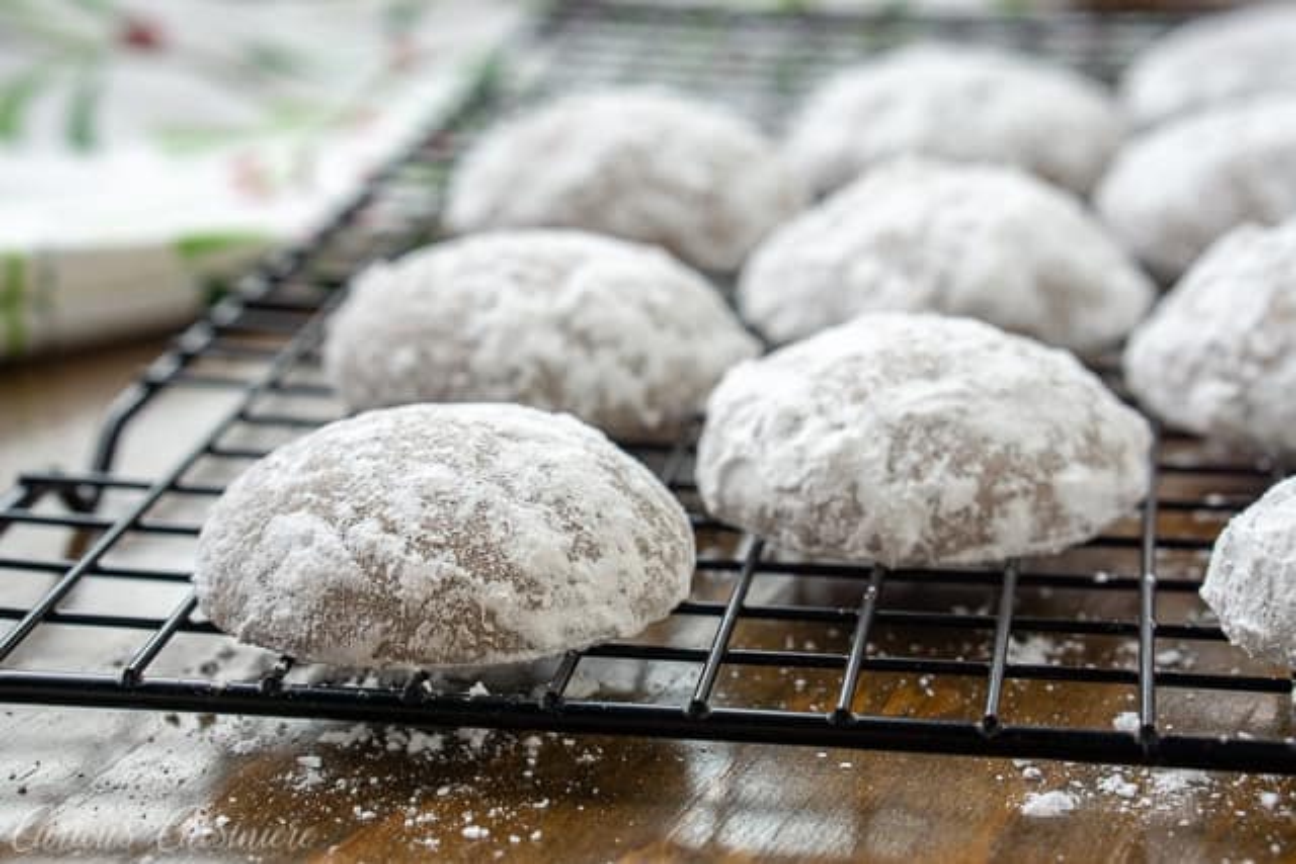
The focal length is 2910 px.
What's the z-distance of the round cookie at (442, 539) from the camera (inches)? 10.8 inches
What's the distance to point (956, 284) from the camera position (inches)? 14.2 inches
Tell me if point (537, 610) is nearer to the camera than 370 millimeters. Yes
